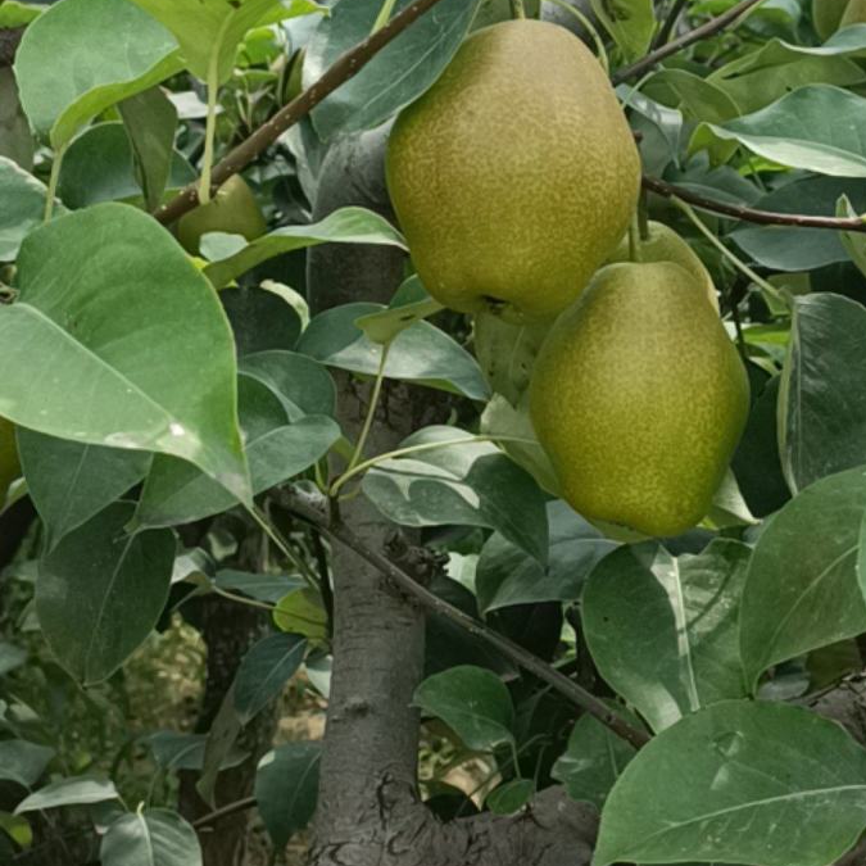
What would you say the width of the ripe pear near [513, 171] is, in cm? 7.1cm
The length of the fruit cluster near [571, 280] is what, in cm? 15.4cm
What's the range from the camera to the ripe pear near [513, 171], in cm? 63.1cm
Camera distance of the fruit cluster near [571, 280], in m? 0.657m
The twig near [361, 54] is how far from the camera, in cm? 62.6cm
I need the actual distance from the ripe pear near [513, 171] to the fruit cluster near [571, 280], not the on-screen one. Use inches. 1.7in
